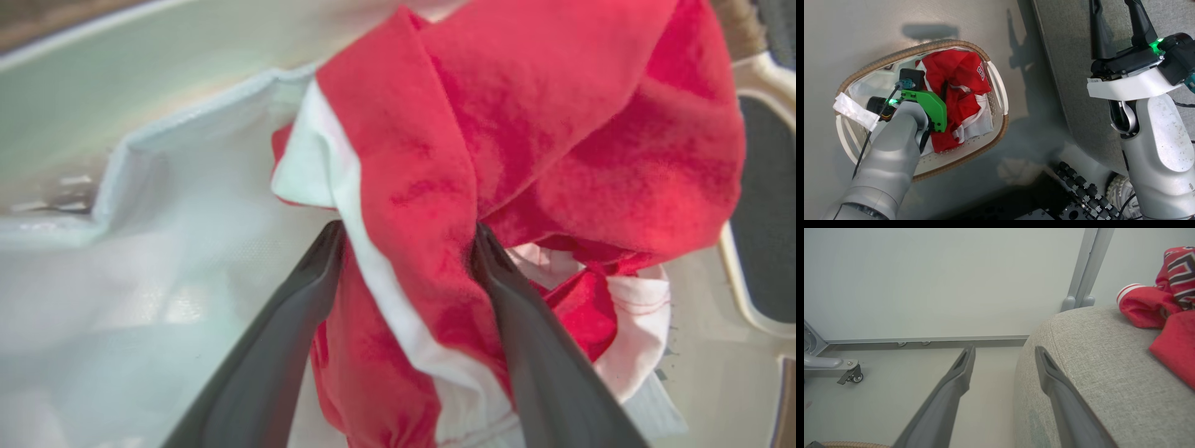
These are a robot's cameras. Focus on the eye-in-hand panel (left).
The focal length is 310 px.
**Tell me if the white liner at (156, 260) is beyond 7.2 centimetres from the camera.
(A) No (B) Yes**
(B) Yes

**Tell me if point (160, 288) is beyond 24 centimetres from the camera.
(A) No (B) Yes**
(A) No

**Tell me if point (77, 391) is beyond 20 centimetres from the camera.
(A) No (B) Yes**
(A) No

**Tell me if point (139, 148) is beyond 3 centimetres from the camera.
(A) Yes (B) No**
(A) Yes

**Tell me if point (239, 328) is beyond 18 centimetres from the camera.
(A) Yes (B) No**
(B) No

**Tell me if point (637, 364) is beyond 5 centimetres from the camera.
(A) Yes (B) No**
(A) Yes

